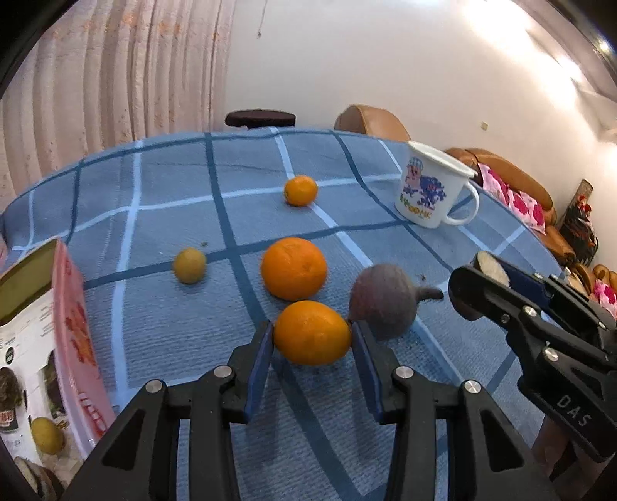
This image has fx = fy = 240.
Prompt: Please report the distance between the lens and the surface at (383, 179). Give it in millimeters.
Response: 361 millimeters

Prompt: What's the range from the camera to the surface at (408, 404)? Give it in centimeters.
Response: 6.1 centimeters

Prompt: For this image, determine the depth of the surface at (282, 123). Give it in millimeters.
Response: 1702 millimeters

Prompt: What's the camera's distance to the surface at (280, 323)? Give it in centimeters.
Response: 11.7 centimeters

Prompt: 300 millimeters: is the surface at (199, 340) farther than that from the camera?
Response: no

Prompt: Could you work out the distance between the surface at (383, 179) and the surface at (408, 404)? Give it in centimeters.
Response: 36.4 centimeters

